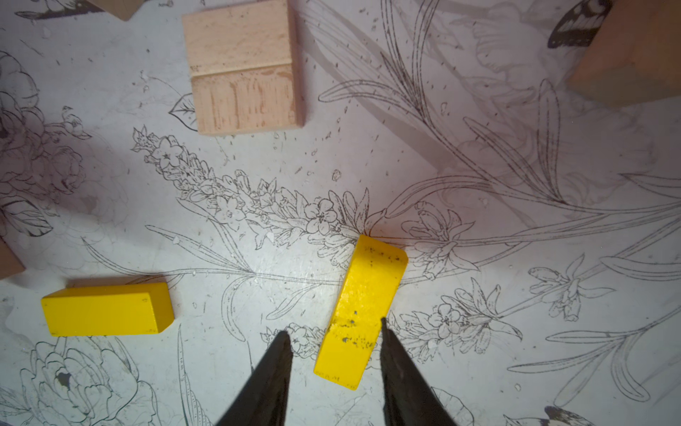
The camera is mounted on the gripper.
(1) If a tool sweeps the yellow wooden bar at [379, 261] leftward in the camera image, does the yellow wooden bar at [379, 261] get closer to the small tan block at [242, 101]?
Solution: yes
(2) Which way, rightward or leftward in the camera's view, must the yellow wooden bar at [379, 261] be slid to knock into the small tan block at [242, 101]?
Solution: leftward
